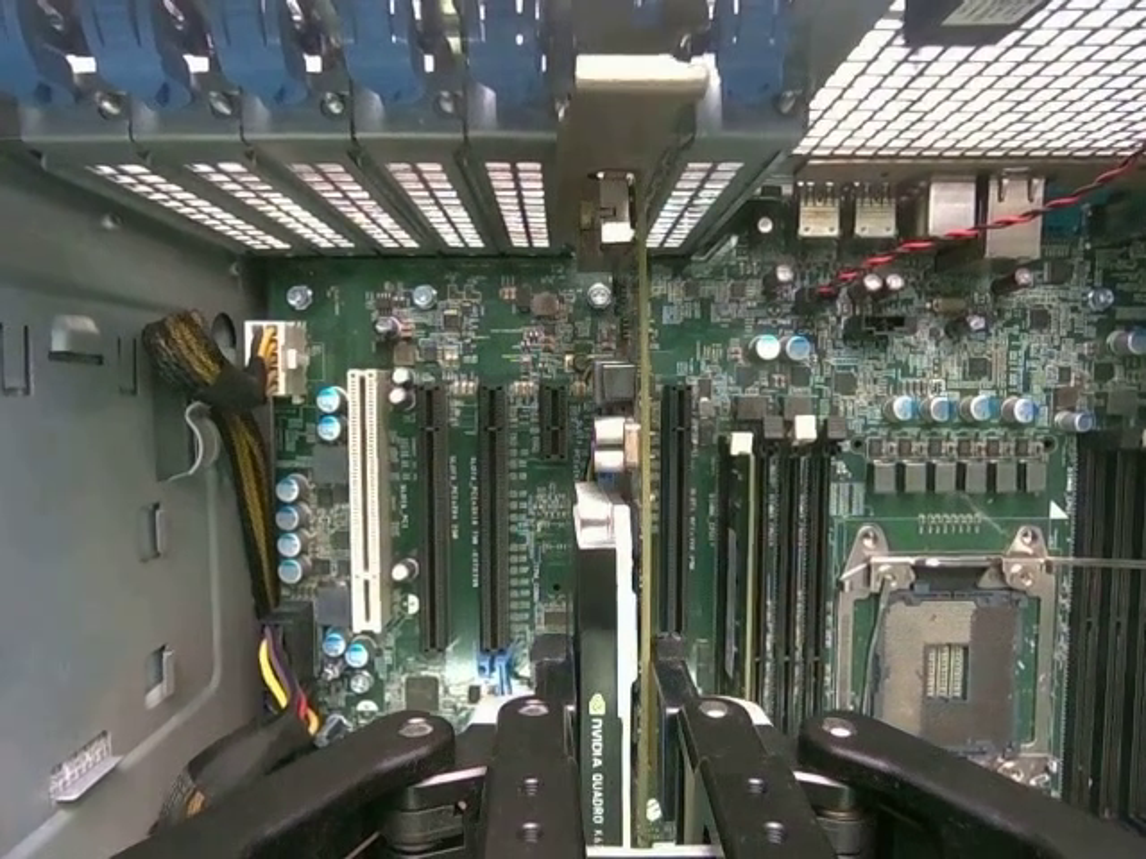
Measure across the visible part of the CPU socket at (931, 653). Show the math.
Physical span ≈ 7.7 cm
Endpoints: (837, 652), (1053, 655)
Span in pixels = √((1053 − 837)² + (655 − 652)²) = 216 px
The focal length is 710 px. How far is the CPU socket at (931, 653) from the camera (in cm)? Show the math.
Distance = focal length × physical span ÷ span in pixels = 710 × 7.7 ÷ 216 = 25.3 cm
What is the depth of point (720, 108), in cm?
12.6
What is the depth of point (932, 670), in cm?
24.4
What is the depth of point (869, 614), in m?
0.243
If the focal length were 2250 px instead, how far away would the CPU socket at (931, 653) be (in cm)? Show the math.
Distance = focal length × physical span ÷ span in pixels = 2250 × 7.7 ÷ 216 = 80.2 cm
